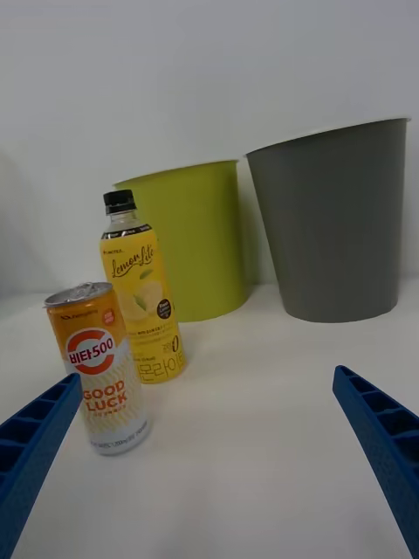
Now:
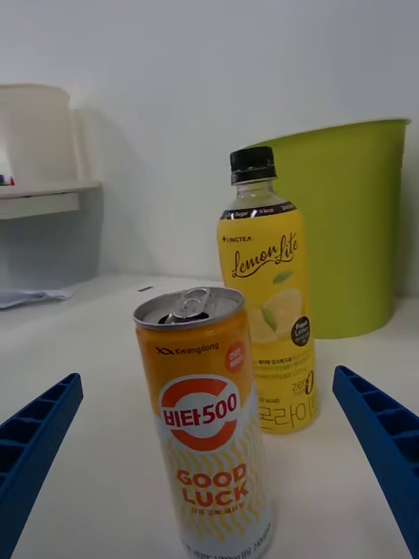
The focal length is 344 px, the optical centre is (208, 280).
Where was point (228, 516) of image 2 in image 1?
[116, 414]
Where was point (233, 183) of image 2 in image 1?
[107, 214]
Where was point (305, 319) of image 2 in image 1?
[166, 300]
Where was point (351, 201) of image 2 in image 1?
[201, 218]
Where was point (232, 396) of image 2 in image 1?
[109, 339]
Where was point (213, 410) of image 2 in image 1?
[98, 348]
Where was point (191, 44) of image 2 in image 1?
[72, 88]
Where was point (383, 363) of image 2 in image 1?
[234, 330]
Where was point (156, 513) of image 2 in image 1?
[74, 442]
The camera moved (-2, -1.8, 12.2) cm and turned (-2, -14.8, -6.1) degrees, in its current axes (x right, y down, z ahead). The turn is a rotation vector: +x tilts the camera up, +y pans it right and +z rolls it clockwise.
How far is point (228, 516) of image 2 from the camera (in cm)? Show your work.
In image 1: (116, 414)
Lens distortion: small
Corrected for the turn = (116, 414) rotated by (2, 14.8, 6.1) degrees = (195, 390)
Disparity in y = 390 - 516 = -126 px
Pixels from centre = 390 - 280 = 110 px
Depth = (focal length × move down - pixels from centre × move ahead) / disparity = (344 × (-1.8) - 110 × 12.2) / (-126) = (-619.2 - 1342) / (-126) = -1961.2 / (-126) = 15.6 cm
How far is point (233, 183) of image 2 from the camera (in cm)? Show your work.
In image 1: (107, 214)
Lens distortion: small
Corrected for the turn = (107, 214) rotated by (2, 14.8, 6.1) degrees = (206, 199)
Disparity in x = 206 - 233 = -27 px
Pixels from centre = 206 - 208 = -2 px
Depth = (focal length × move right - pixels from centre × move ahead) / disparity = (344 × (-2) - (-2) × 12.2) / (-27) = (-688 - (-24.4)) / (-27) = -663.6 / (-27) = 24.6 cm
